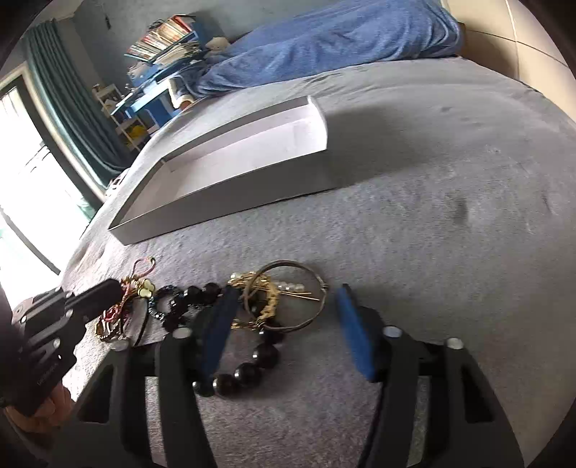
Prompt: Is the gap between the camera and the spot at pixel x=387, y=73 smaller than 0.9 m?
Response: yes

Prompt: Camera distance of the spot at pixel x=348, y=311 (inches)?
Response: roughly 3.7 in

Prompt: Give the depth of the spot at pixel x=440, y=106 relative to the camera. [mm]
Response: roughly 225 mm

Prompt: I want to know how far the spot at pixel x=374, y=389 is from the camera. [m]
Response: roughly 0.078 m

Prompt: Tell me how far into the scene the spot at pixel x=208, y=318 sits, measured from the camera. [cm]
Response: roughly 8.5 cm

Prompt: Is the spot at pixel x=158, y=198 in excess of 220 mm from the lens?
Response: yes

